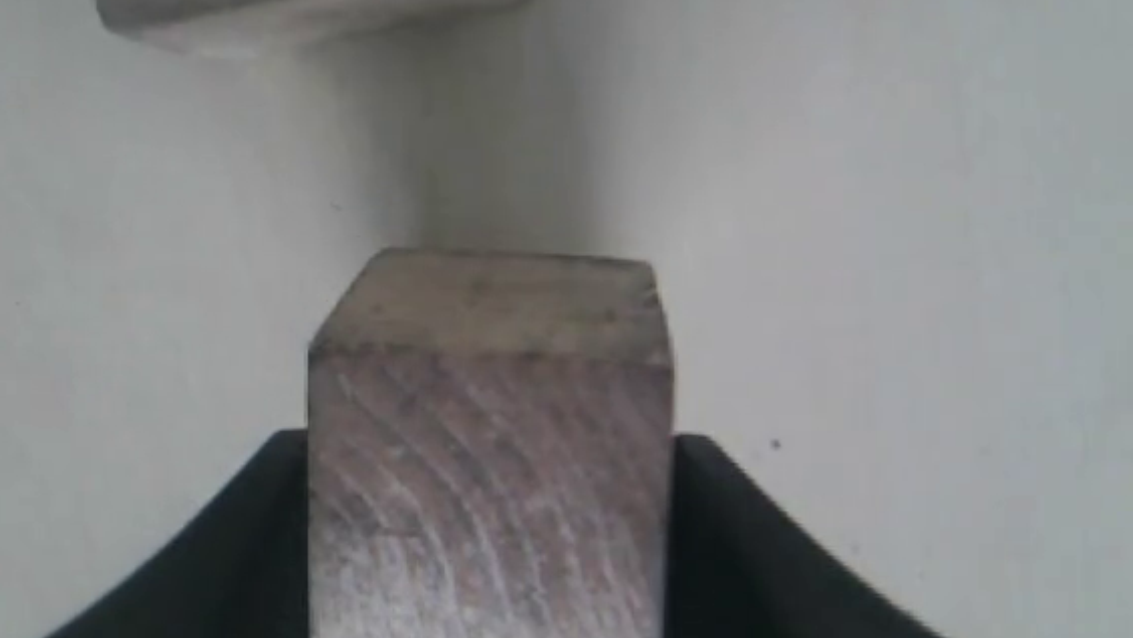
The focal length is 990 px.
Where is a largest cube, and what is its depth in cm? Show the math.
Pixel: (492, 391)
Opposite edges: (310, 464), (668, 478)
Apparent size = sqrt((668 - 310)**2 + (478 - 464)**2) = 358 px
Physical size ~ 3.4 cm
Depth = focal length * physical size / apparent size = 990 * 3.4 / 358 = 9.4 cm
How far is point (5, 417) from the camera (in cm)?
17.0
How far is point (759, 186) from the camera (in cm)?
15.8
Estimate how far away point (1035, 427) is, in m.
0.161
